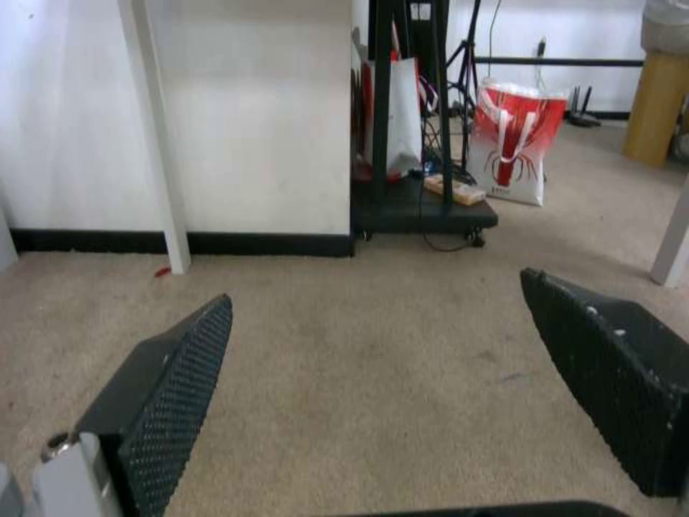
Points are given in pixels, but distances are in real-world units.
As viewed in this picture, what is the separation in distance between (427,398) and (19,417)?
0.637 metres

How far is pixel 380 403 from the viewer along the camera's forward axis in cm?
56.0

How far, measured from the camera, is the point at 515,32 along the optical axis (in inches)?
101.75

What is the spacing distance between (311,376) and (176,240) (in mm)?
453

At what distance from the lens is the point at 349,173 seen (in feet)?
2.808

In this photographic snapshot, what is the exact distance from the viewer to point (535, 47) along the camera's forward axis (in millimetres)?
2617

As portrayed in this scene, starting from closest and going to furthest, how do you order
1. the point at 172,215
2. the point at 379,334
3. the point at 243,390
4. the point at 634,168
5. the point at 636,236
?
the point at 243,390, the point at 379,334, the point at 172,215, the point at 636,236, the point at 634,168

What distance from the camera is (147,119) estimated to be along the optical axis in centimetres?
71.7

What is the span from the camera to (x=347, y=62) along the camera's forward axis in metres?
0.772

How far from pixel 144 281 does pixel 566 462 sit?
0.875 meters

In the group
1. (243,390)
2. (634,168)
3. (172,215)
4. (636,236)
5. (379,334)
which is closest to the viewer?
(243,390)

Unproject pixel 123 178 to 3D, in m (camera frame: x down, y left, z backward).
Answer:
(-0.164, 0.557, -0.861)

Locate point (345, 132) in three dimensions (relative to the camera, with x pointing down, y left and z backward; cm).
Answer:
(-23.6, 0.4, -82.3)

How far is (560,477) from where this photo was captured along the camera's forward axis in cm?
46.7

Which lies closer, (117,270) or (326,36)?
(326,36)

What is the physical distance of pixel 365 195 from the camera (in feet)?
3.449

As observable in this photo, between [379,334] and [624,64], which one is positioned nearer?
[379,334]

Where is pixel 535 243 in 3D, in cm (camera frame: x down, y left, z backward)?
(-5.1, -54.9, -102.4)

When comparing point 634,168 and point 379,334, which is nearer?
point 379,334

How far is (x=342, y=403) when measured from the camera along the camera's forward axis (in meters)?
0.559

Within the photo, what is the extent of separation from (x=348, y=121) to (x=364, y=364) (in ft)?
1.404

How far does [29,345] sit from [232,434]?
0.460 meters

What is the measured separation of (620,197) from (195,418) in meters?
1.716
